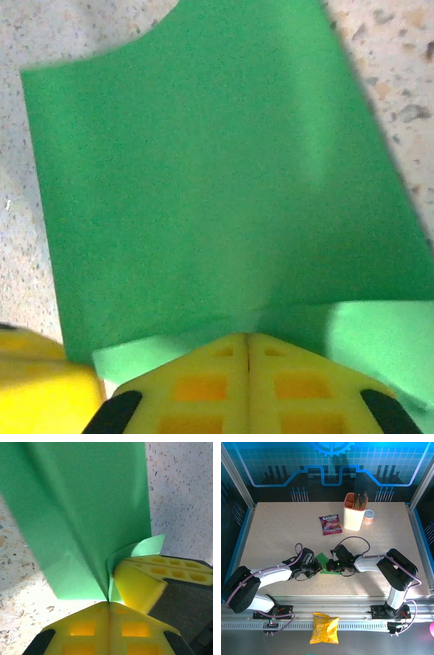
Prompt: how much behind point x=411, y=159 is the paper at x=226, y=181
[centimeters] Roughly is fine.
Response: Around 3 cm deeper.

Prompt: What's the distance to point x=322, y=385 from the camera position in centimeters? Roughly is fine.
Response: Estimated at 7 cm.

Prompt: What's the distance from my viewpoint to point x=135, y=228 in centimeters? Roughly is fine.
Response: Around 12 cm.

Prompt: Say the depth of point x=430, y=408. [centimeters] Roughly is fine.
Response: The camera is 7 cm from point x=430, y=408.

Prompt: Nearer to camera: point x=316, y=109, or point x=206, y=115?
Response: Point x=316, y=109, I think.

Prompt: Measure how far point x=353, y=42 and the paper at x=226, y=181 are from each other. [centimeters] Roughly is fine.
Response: Estimated: 5 cm.

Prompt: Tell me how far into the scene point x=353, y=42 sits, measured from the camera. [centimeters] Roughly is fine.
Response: Close to 8 cm.

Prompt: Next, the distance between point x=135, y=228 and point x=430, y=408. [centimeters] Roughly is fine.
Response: My estimate is 10 cm.

